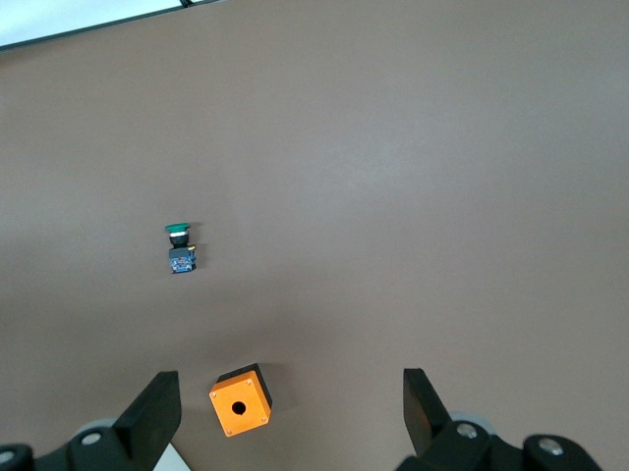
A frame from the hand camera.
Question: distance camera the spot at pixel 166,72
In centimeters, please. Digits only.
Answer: 61.3

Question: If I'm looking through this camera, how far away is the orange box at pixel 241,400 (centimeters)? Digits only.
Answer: 58.8

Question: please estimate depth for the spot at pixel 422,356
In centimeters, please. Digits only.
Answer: 64.8

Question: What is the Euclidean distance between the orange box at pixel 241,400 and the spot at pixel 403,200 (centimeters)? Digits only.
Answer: 41.1

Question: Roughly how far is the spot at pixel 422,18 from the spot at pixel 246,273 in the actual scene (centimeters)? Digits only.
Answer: 50.6

